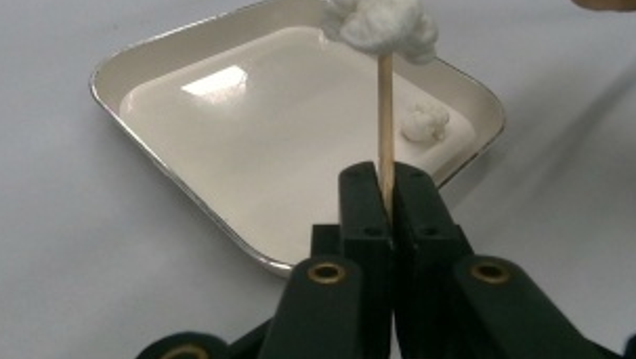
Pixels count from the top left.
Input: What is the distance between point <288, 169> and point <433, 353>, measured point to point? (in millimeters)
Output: Approximately 129 mm.
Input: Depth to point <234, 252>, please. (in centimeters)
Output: The camera is 16.8 cm from point <234, 252>.
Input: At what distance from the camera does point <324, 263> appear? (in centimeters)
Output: It's about 7.4 cm away.
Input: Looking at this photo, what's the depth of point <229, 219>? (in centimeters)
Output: Somewhere near 17.6 cm.
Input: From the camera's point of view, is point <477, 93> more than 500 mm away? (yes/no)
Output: no
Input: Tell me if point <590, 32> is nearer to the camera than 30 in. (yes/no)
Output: yes
